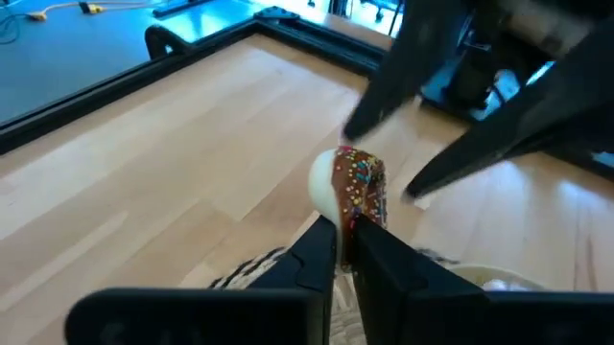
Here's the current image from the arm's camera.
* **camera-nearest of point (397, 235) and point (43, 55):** Point (397, 235)
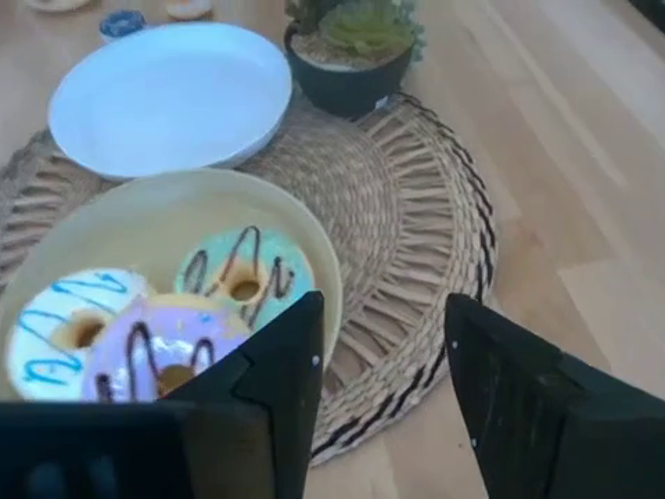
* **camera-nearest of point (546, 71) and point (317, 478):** Point (317, 478)
